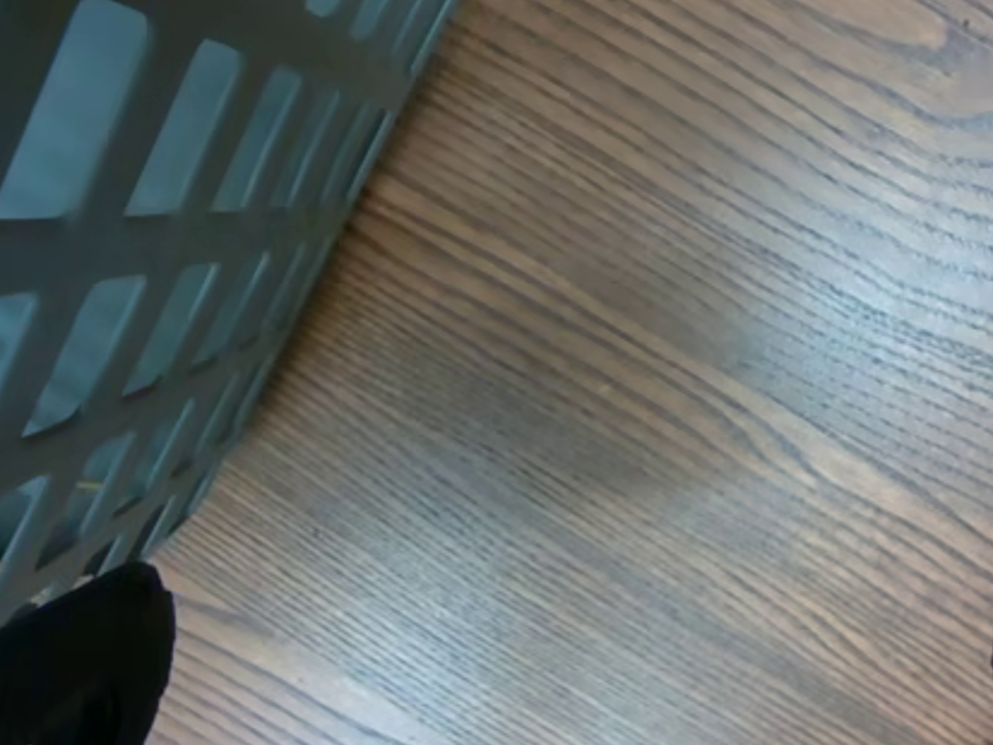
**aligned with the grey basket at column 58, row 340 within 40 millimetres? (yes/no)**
no

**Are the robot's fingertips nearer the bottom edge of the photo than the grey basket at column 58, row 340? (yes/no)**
yes

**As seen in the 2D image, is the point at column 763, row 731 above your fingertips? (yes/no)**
no

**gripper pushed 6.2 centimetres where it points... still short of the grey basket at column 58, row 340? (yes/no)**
no

